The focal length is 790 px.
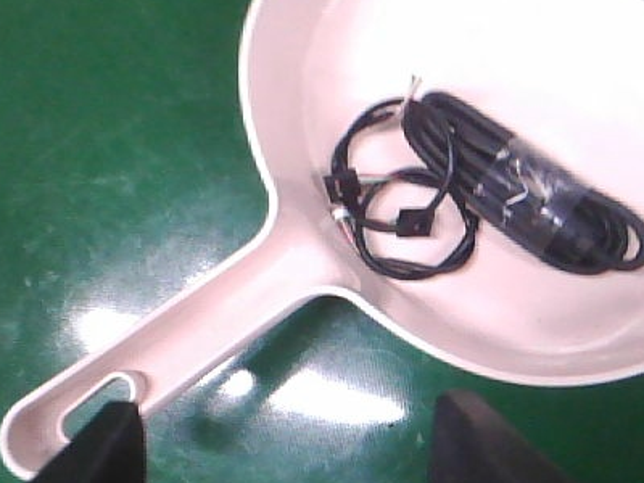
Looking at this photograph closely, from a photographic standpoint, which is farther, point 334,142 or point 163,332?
point 334,142

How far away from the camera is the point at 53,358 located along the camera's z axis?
365 mm

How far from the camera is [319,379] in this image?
0.34 m

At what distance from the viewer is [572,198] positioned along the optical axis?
30.9cm

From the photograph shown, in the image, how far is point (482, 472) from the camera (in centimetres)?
9.4

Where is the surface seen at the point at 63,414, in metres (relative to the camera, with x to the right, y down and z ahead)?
(-0.091, 0.061, 0.276)

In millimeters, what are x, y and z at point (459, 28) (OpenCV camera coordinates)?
(59, -91, 346)

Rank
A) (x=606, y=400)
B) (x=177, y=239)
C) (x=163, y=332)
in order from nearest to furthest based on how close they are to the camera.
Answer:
(x=163, y=332)
(x=606, y=400)
(x=177, y=239)

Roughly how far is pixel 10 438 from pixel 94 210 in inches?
5.22

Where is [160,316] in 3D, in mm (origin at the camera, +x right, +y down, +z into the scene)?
(-58, 27, 280)

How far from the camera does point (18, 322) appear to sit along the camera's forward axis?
1.220 ft

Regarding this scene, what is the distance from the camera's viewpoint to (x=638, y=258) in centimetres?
31.2

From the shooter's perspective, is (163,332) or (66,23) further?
(66,23)

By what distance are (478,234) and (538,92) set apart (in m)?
0.06

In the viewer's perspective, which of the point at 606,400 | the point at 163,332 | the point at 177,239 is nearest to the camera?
the point at 163,332

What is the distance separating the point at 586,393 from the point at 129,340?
0.18m

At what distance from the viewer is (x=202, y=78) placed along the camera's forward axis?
367 millimetres

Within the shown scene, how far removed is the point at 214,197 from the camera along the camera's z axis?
0.36 m

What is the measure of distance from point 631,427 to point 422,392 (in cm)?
8.1

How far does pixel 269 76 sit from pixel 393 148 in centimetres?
6.3

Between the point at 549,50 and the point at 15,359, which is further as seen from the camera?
the point at 15,359

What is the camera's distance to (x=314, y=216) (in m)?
0.31

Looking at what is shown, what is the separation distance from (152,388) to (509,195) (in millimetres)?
154
